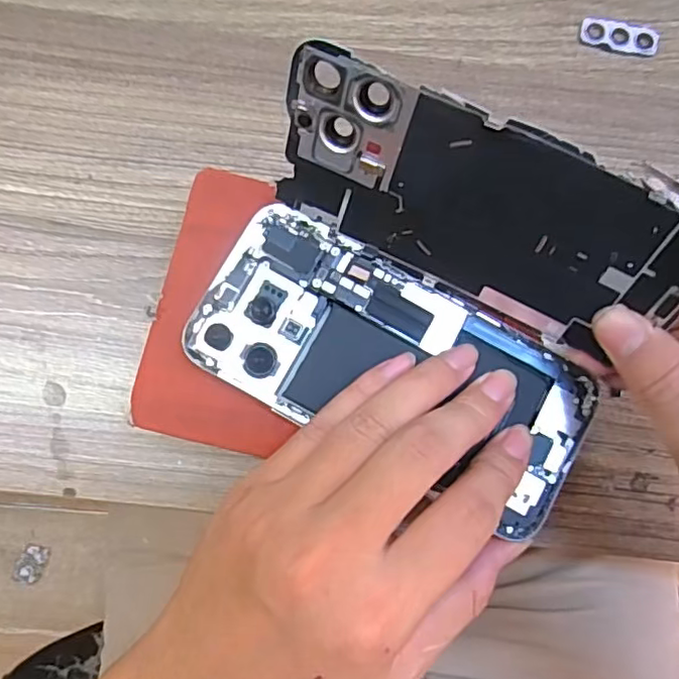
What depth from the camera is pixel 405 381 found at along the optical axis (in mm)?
231

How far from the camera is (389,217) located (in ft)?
0.800

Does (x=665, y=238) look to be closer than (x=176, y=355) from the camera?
Yes

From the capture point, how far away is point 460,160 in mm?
217

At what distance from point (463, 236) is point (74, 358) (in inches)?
7.40

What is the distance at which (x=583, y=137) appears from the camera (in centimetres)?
32.4

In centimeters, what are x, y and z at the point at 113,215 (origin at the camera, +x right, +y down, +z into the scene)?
(-11.2, -6.1, 30.3)

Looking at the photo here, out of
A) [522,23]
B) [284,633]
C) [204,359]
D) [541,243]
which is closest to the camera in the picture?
[284,633]

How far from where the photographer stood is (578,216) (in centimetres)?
21.1

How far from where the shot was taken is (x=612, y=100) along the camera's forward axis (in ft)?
1.076

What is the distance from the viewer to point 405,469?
0.665 feet

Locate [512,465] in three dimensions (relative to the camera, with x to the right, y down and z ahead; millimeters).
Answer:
(65, 48, 233)

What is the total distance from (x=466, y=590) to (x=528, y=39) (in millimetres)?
279

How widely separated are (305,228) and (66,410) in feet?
0.462

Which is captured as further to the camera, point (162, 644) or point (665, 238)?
point (162, 644)

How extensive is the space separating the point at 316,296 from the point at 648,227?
124mm

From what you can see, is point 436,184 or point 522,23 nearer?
point 436,184

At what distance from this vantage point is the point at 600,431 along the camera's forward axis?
11.76 inches

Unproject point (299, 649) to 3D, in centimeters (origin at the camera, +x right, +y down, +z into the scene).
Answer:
(-1.3, 9.8, 19.4)

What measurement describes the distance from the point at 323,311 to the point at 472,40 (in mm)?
183

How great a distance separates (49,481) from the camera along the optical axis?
11.01 inches

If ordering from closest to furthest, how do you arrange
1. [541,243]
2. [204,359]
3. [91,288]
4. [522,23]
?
[541,243] < [204,359] < [91,288] < [522,23]

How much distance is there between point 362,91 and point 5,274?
19.4 cm
